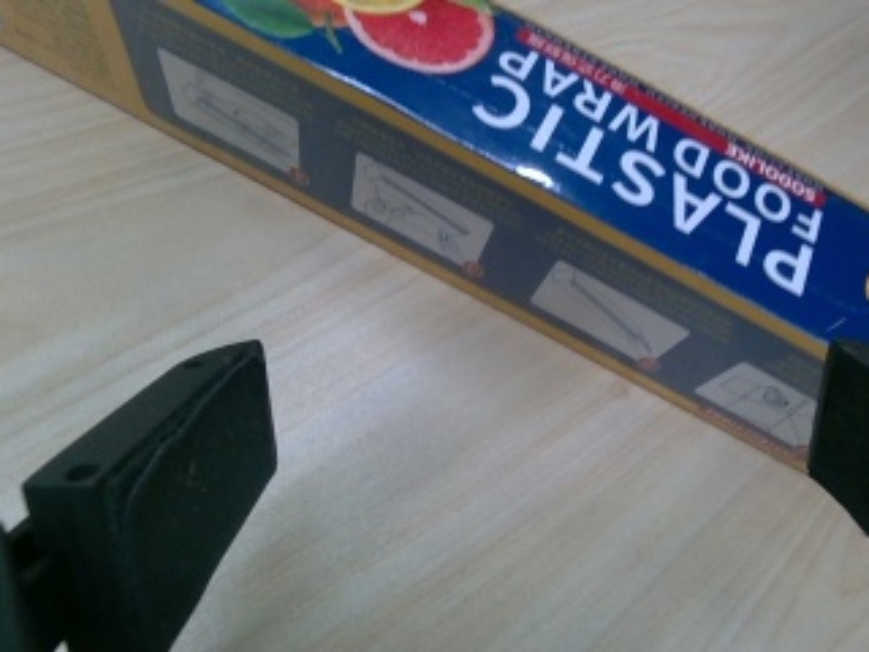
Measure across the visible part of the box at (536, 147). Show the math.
True size ≈ 6.7 cm
Opposite edges: (462, 287), (586, 54)
Apparent size = √((586 − 462)² + (287 − 54)²) = 264 px
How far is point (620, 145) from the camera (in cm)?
13.3
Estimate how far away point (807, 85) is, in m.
0.27
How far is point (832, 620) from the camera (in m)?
0.16
